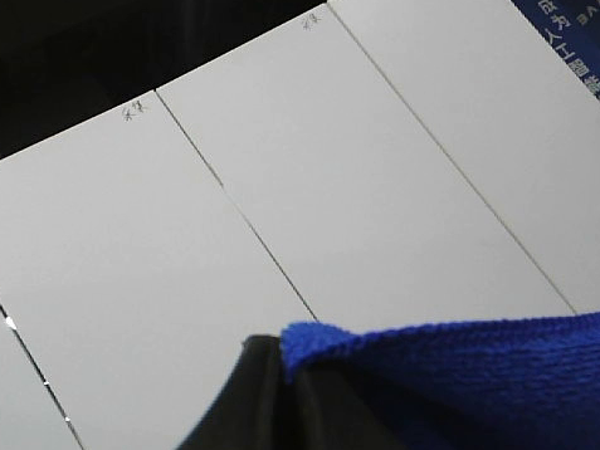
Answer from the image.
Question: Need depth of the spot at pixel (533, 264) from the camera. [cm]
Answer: ~117.7 cm

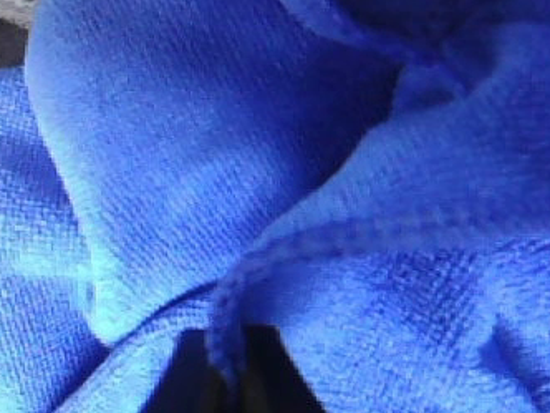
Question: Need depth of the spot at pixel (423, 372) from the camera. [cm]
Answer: ~13.5 cm

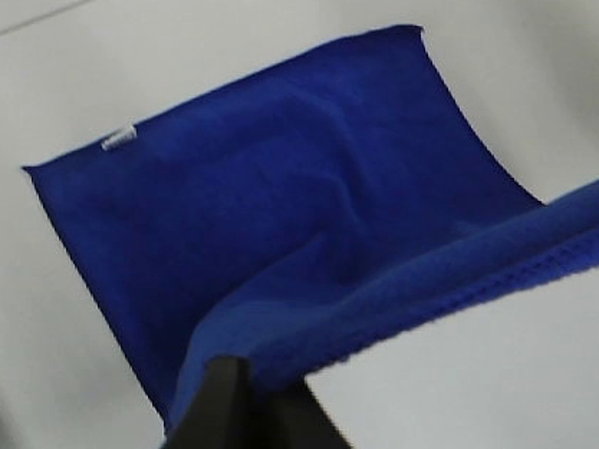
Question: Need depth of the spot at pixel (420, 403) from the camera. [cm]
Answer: ~51.3 cm

